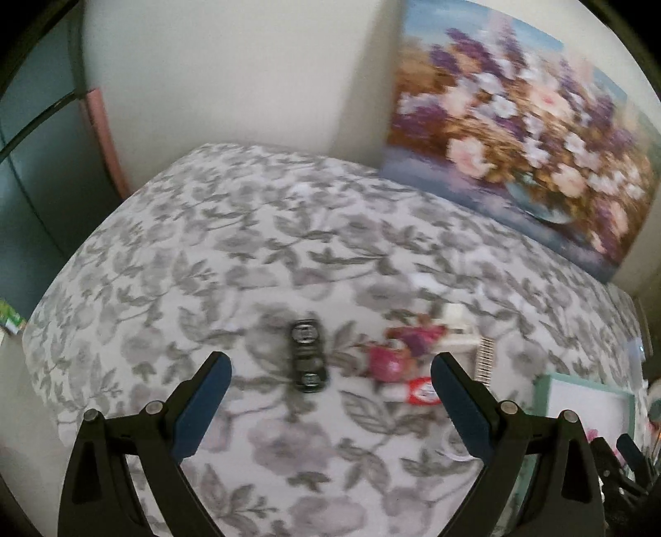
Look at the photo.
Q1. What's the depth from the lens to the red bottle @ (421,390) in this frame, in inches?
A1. 8

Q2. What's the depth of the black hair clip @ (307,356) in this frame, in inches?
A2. 9

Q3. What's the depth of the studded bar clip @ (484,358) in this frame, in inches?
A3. 9

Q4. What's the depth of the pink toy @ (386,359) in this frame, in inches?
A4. 8

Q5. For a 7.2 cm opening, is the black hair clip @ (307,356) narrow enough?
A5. yes

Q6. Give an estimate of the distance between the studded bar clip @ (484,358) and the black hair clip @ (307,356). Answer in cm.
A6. 19

